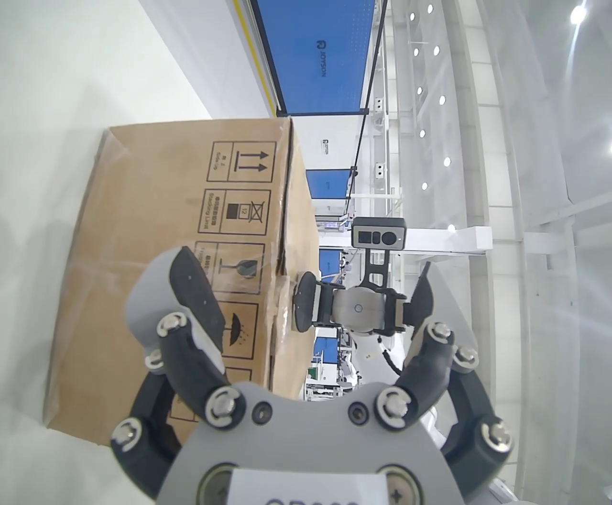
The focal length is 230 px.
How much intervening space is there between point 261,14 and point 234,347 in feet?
8.24

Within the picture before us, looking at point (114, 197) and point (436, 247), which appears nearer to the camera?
point (114, 197)

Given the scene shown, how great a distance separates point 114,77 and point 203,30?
61.91 inches

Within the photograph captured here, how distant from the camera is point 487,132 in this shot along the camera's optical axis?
476.5 cm

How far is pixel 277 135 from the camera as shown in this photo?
0.15 metres

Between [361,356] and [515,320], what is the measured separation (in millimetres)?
5780

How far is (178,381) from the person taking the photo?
0.07 m

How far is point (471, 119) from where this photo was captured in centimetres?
516.6

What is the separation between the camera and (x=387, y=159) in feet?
21.04

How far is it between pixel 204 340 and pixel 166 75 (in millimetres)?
318

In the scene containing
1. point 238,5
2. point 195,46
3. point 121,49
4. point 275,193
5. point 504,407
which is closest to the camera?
point 275,193

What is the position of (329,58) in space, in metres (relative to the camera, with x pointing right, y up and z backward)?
(0.191, 1.812, -2.049)

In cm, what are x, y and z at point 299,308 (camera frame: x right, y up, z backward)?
(-0.9, -5.3, -21.9)

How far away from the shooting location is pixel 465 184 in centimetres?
508.1

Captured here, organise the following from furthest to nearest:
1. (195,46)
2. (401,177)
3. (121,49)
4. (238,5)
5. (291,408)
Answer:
(401,177), (238,5), (195,46), (121,49), (291,408)

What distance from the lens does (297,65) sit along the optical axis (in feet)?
6.95

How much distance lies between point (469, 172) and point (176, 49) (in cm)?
597.4

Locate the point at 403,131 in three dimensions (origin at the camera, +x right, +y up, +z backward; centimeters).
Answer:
(277.3, 357.1, -659.8)

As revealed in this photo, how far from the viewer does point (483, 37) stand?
492.2 cm

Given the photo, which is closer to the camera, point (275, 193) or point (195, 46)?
point (275, 193)

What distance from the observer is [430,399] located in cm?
6.4

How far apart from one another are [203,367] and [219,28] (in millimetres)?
2021

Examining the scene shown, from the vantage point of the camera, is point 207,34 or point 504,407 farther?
point 504,407
